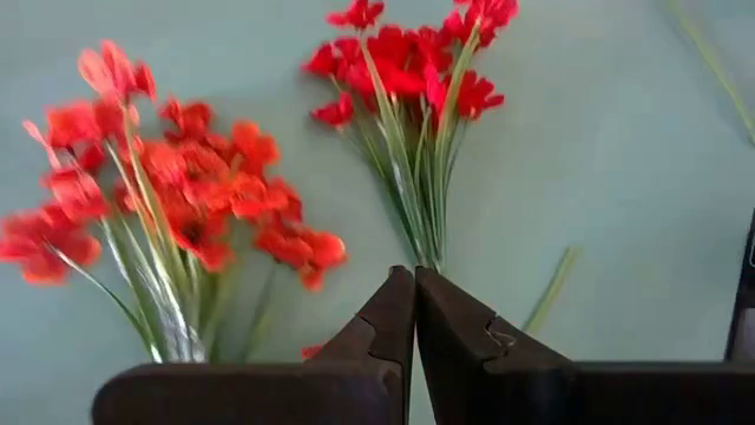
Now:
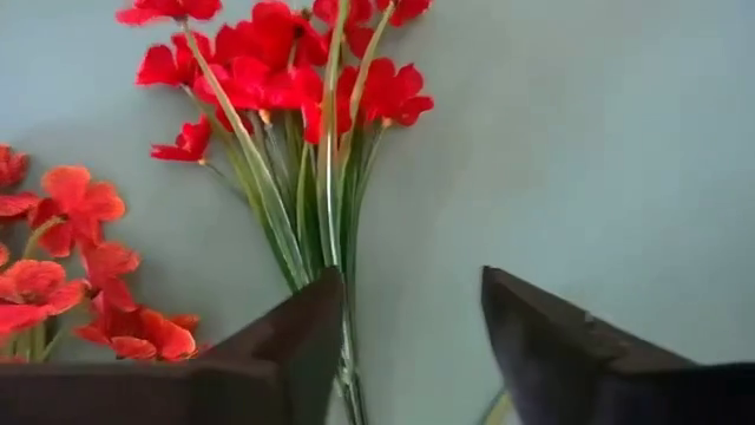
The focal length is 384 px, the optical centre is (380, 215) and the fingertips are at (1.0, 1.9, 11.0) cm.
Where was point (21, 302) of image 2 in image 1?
[250, 199]
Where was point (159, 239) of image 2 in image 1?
[305, 180]
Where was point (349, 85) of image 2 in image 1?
[447, 85]
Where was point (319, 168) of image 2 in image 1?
[437, 137]
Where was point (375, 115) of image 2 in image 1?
[468, 105]
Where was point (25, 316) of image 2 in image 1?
[257, 207]
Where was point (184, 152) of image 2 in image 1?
[339, 117]
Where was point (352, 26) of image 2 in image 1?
[439, 49]
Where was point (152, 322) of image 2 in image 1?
[309, 233]
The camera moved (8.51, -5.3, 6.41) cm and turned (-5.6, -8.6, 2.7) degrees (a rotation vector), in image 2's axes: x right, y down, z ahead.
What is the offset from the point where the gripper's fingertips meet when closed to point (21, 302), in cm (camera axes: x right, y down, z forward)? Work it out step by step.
In image 1: (250, 199)
Lens distortion: small
Without the rotation = (250, 199) rotated by (5.6, 8.6, -2.7) degrees = (309, 167)
Parallax in x = 309 - 21 = 288 px
Pixels from centre = 309 - 380 = -71 px
Depth = (focal length * move right - pixels from centre * move ahead) / parallax = (384 * 8.51 - (-71) * 6.41) / 288 = (3267.84 - (-455.11)) / 288 = 3722.95 / 288 = 12.9 cm
Right of the camera ~ -12.2 cm
Down from the camera ~ 3.0 cm
From the fingertips = (right, down, depth) - fingertips = (-12.2, 3.0, 12.9) - (1.0, 1.9, 11.0) = (-13.2, 1.1, 1.9) cm
Between the fingers? no
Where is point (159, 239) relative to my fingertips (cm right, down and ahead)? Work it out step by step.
In image 1: (305, 180)
Lens distortion: small
Without the rotation = (305, 180) rotated by (5.6, 8.6, -2.7) degrees = (361, 145)
Parallax in x = 361 - 159 = 202 px
Pixels from centre = 361 - 380 = -19 px
Depth = (focal length * move right - pixels from centre * move ahead) / parallax = (384 * 8.51 - (-19) * 6.41) / 202 = (3267.84 - (-121.79)) / 202 = 3389.63 / 202 = 16.8 cm
Right of the camera = (x - centre x) * depth / focal length = (159 - 380) * 16.8 / 384 = -9.7 cm
Down from the camera = (y - centre y) * depth / focal length = (239 - 215) * 16.8 / 384 = 1.1 cm
From the fingertips = (right, down, depth) - fingertips = (-9.7, 1.1, 16.8) - (1.0, 1.9, 11.0) = (-10.7, -0.8, 5.8) cm
Between the fingers? no
